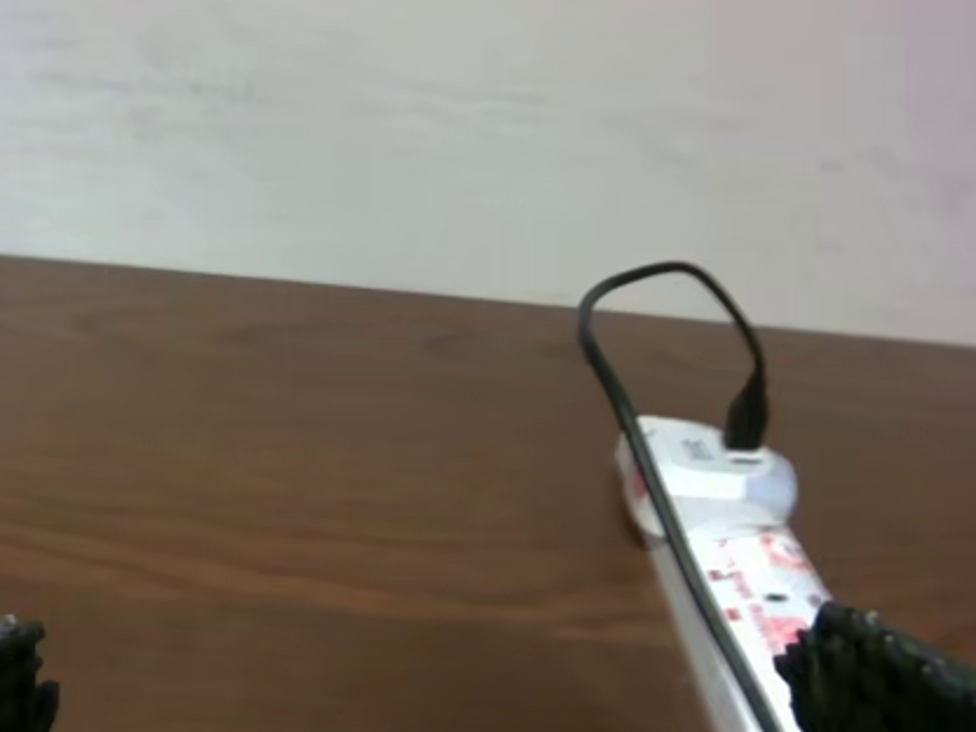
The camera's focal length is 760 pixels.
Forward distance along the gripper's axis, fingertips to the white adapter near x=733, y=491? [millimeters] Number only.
240

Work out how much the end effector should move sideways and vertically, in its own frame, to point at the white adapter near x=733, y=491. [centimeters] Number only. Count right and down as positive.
(15.6, 11.5)

